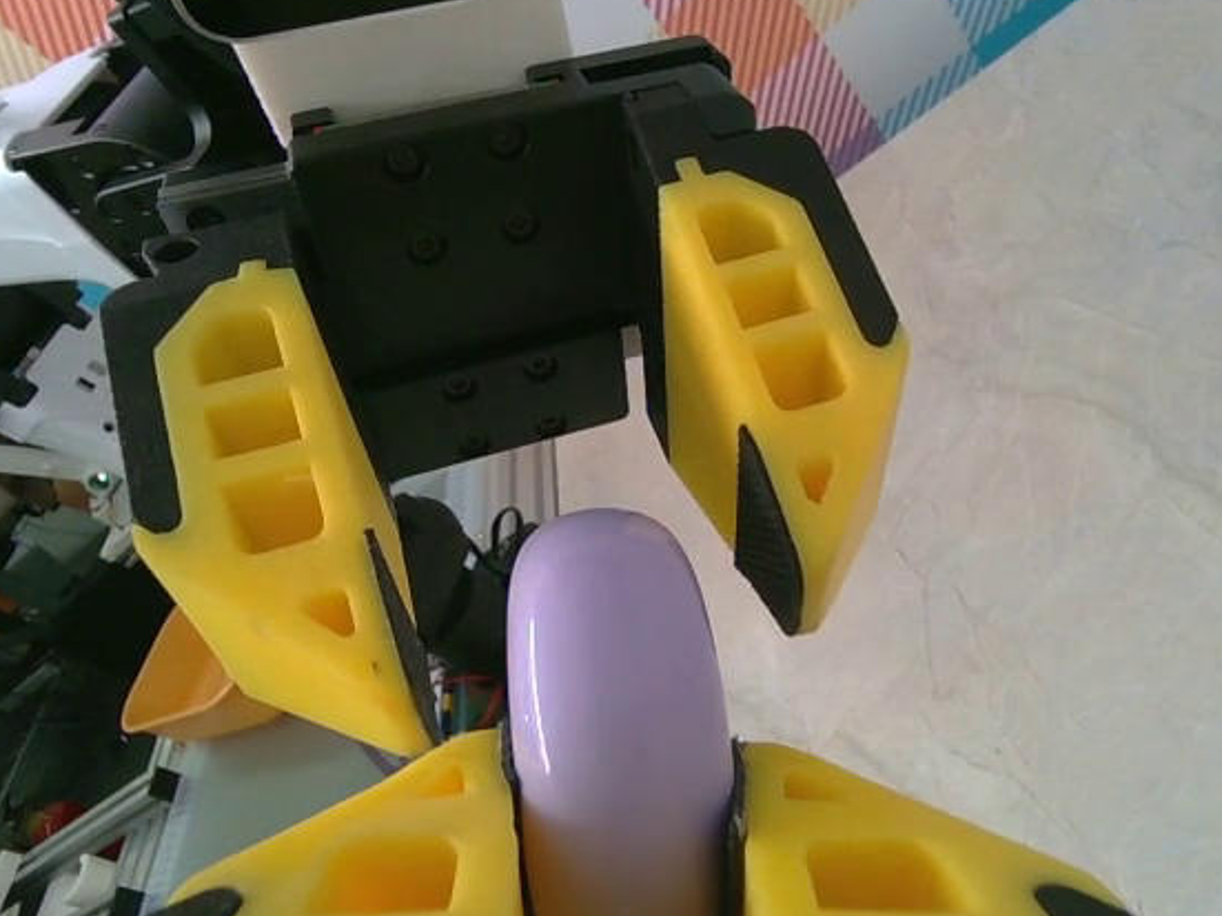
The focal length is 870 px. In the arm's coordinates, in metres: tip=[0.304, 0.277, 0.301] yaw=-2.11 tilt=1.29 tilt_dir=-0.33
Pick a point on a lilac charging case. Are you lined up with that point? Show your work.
Lilac charging case: at (611, 741)
Where the gripper would land if lowered vertically: (633, 795)
Error right in the picture ≈ 0.011 m (measured in the arm's xy plane; from this camera angle, the point appears left of the landing spot)
Error up in the picture ≈ -0.005 m (measured in the arm's xy plane; from this camera angle, the point appears above the landing spot)
Picture right, in the arm's axes = (cos(yaw), sin(yaw)) = (cos(-2.11), sin(-2.11)) = (-0.513, -0.858)
Picture up, in the arm's axes = (-sin(yaw), cos(yaw)) = (0.858, -0.513)
Move = error right × picture right + error up × picture up = 0.011 × (-0.513, -0.858) + (-0.005) × (0.858, -0.513) = (-0.010, -0.007) m
Goal = tip + move = (0.304, 0.277) + (-0.010, -0.007) = (0.294, 0.270) m
Distance to move = √((-0.010)² + (-0.007)²) = 0.012 m
Lined up (within 0.02 m)? 0.012 < 0.02, so yes
